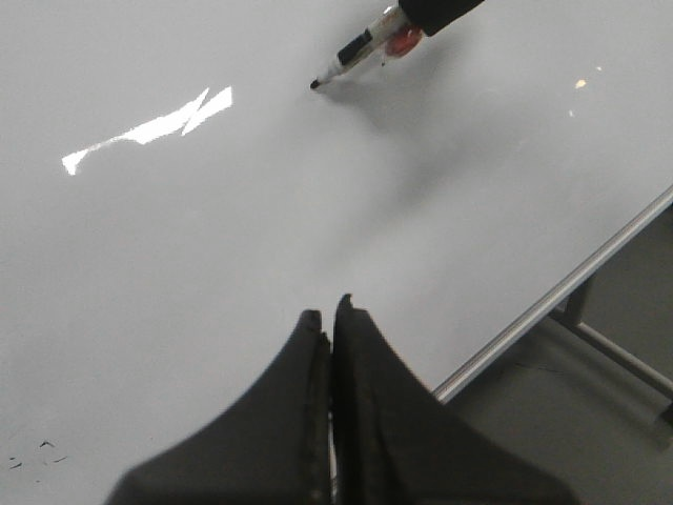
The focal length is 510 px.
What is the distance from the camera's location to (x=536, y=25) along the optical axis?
1.550 feet

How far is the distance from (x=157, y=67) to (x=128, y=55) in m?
0.02

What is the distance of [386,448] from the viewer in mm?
68

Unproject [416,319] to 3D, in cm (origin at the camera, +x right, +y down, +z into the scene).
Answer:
(6.9, 7.8, 44.7)

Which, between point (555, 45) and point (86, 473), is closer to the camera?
point (86, 473)

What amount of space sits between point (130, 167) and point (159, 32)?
0.293 feet

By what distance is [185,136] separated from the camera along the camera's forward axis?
348 mm

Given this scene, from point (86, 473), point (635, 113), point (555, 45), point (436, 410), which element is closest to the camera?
point (436, 410)

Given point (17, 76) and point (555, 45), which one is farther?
point (555, 45)

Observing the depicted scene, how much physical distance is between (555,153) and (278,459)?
0.50m

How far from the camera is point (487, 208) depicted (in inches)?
18.53

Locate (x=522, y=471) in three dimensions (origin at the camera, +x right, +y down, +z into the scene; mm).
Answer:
(22, 28, 61)

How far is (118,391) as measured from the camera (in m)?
0.34

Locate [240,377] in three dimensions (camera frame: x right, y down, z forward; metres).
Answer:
(-0.071, 0.108, 0.377)

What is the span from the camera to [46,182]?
1.017 ft

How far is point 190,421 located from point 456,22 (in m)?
0.38

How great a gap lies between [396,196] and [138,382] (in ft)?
0.78

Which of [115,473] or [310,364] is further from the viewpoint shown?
[115,473]

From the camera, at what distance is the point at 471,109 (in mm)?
455

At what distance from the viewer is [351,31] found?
398 mm

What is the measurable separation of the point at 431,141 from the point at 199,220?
207 mm

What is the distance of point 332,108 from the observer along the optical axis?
0.40m

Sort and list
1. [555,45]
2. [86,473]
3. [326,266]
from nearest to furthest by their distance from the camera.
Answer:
[86,473], [326,266], [555,45]
